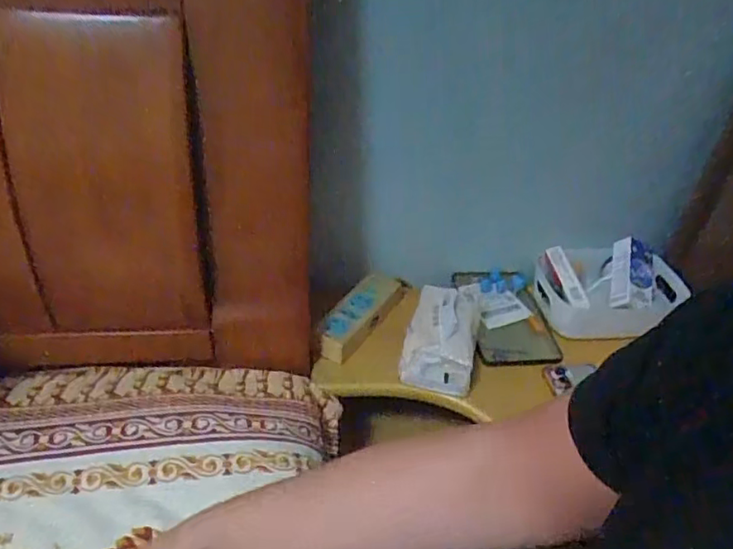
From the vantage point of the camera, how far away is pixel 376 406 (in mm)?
756

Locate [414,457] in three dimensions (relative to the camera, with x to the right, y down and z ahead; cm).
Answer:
(3.2, 12.0, 37.6)

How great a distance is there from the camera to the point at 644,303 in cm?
84.1

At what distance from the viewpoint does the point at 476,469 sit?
0.36 meters

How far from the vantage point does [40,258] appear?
2.029ft

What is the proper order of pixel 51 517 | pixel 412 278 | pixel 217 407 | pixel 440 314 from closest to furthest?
1. pixel 51 517
2. pixel 217 407
3. pixel 440 314
4. pixel 412 278

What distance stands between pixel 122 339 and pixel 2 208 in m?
0.20

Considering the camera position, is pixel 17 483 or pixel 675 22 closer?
pixel 17 483

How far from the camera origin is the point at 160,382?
675 mm

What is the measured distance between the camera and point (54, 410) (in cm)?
63.3

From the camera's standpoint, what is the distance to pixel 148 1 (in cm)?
54.5

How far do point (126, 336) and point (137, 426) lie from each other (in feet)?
0.42

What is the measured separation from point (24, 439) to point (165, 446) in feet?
0.49

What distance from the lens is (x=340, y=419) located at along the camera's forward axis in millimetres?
731

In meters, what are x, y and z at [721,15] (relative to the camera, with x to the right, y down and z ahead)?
(0.444, -0.325, 0.718)

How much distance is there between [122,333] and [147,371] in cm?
5.5

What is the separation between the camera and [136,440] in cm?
60.0

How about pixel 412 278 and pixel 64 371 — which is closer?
pixel 64 371

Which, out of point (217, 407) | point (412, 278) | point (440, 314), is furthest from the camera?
point (412, 278)

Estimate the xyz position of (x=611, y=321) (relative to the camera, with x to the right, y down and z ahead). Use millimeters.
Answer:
(354, 68, 829)

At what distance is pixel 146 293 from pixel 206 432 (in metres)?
0.17

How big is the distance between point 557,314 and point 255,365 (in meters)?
0.44

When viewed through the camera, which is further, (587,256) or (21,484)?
(587,256)
